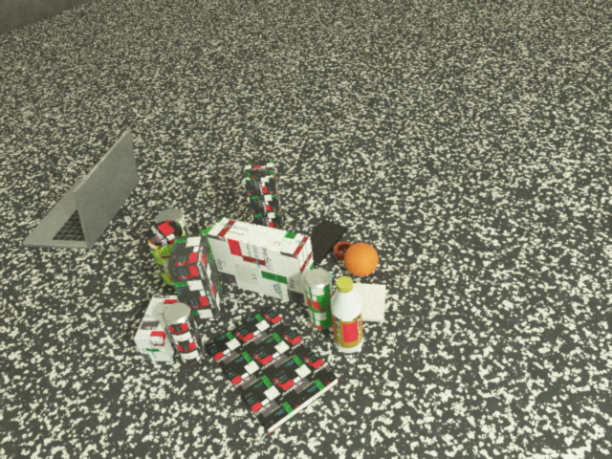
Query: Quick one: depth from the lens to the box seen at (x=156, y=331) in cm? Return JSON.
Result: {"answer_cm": 97.7}
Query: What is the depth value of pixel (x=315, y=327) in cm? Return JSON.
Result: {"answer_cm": 103.0}
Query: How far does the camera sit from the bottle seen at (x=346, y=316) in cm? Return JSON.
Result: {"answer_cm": 90.9}
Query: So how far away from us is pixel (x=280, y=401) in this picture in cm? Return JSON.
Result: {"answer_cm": 89.5}
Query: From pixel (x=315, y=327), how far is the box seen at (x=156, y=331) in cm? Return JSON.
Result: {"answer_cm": 32.0}
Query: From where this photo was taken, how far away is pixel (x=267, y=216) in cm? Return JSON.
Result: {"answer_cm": 121.3}
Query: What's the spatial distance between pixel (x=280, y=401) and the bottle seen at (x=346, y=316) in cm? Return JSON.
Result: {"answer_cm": 19.3}
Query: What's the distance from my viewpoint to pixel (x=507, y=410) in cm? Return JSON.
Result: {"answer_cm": 85.8}
